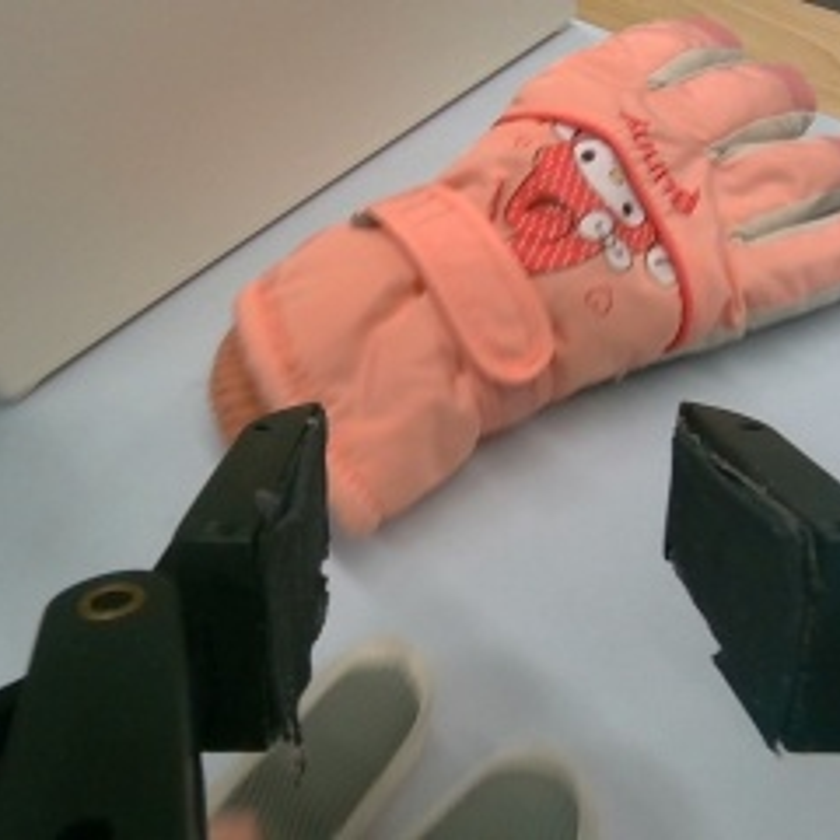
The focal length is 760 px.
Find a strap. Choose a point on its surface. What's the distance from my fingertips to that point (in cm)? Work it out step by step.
Where the fingertips would meet: at (496, 463), depth ~ 11.2 cm
Strap: at (481, 292), depth ~ 19.1 cm
Ahead = object depth - fingertip depth = 19.1 - 11.2 = 7.9 cm
Right of the fingertips ~ 0.2 cm
Down from the fingertips ~ -3.8 cm
Total distance = sqrt(ahead**2 + right**2 + down**2) = sqrt(7.9**2 + 0.2**2 + (-3.8)**2) = 8.8 cm
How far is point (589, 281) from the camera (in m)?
0.196
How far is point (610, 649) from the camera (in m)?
0.181
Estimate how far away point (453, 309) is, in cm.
18.9
